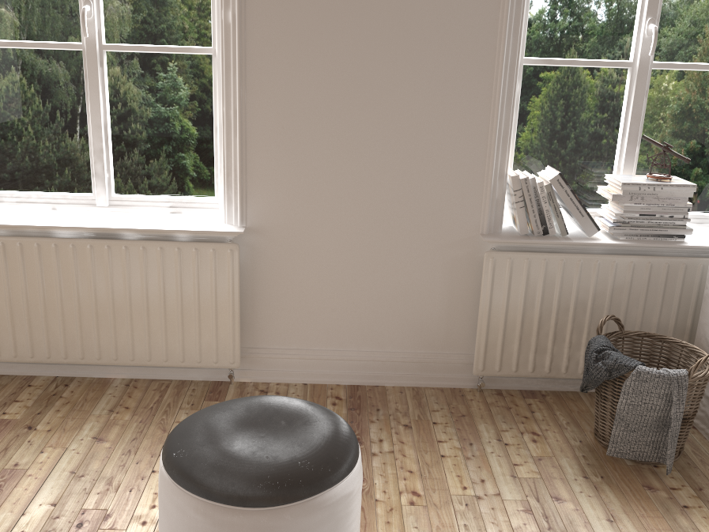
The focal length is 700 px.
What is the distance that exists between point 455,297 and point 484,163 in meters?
0.55

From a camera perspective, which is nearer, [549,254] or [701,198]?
[549,254]

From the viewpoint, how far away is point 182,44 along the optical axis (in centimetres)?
274

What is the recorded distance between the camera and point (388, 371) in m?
2.95

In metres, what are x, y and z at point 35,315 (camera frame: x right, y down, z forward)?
(-1.27, 0.20, 2.77)

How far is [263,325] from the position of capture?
2.88 meters

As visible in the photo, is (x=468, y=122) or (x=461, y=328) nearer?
(x=468, y=122)

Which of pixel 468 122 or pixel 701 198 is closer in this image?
pixel 468 122

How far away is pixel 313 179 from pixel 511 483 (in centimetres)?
130

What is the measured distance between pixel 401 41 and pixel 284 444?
1551 mm

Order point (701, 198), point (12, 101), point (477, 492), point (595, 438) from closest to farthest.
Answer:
1. point (477, 492)
2. point (595, 438)
3. point (12, 101)
4. point (701, 198)

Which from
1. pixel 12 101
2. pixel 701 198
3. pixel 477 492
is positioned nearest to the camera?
pixel 477 492

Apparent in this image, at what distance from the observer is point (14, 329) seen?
9.14 feet

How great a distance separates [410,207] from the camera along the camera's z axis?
275 centimetres

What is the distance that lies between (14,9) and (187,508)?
2.12 meters

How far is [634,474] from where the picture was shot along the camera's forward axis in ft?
7.90

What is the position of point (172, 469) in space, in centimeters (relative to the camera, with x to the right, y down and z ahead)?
(-43, 47, 164)

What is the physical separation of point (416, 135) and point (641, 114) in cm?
94

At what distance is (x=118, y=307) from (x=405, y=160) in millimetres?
1271

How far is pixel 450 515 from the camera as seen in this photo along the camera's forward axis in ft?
7.08

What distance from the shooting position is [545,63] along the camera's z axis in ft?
9.11

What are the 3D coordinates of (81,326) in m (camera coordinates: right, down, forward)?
(-1.09, 0.24, 2.79)

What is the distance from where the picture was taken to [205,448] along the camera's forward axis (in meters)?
1.68
